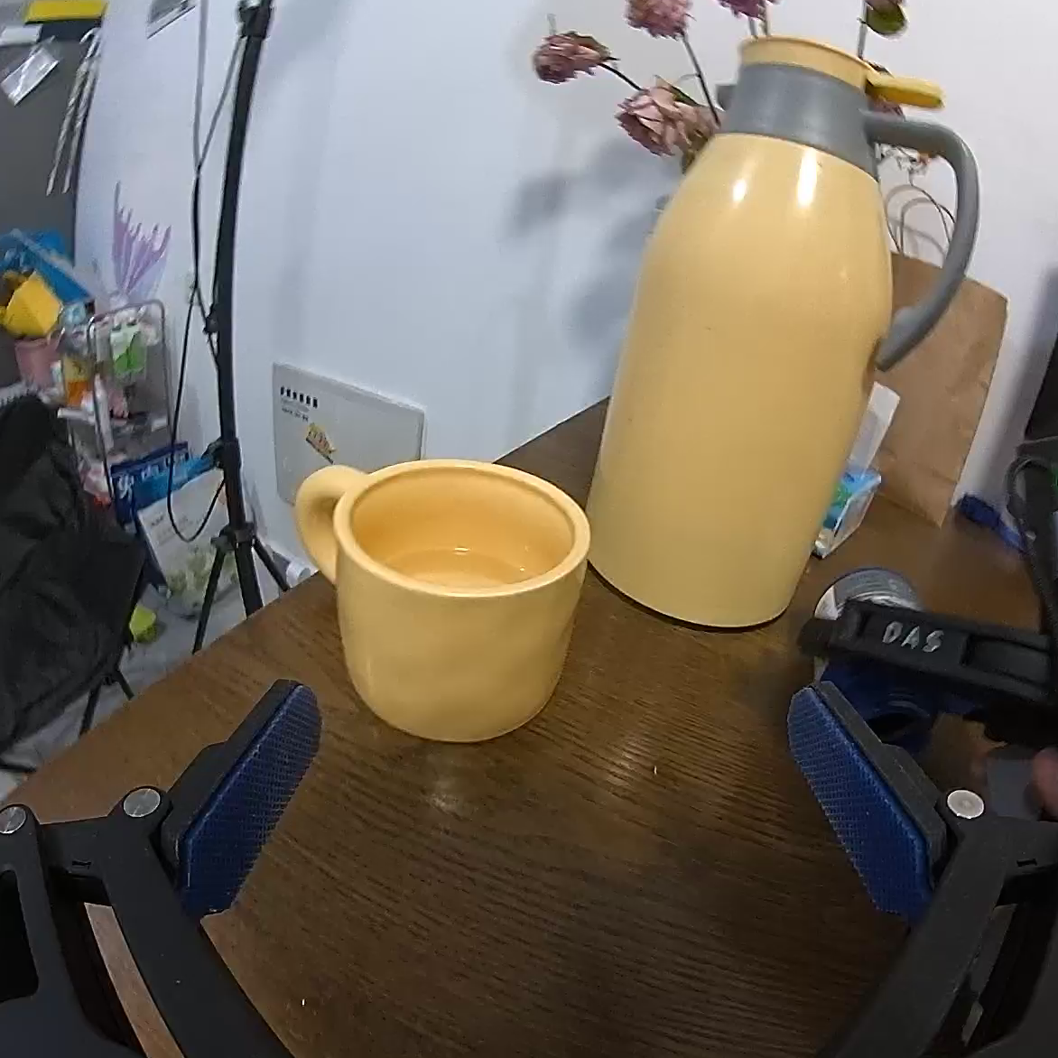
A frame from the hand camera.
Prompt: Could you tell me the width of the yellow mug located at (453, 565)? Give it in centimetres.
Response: 8

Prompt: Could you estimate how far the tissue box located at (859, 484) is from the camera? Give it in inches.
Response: 15

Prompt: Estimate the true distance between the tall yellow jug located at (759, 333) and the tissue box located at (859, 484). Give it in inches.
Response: 9

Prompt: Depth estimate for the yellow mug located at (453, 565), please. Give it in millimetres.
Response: 239

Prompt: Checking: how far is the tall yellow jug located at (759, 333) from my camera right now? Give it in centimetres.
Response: 21

